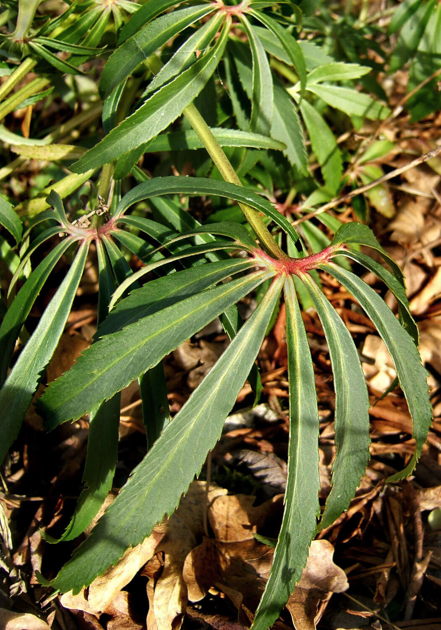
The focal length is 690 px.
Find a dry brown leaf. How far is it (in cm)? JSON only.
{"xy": [111, 580], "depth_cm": 26.1}
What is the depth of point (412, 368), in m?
0.226
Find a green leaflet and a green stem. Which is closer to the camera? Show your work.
Green leaflet: at (171, 458), depth ≈ 21.3 cm
Green stem: at (232, 179), depth ≈ 25.1 cm
Comparison: 21.3 < 25.1
Answer: green leaflet
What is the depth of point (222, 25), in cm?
26.9
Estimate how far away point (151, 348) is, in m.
0.215
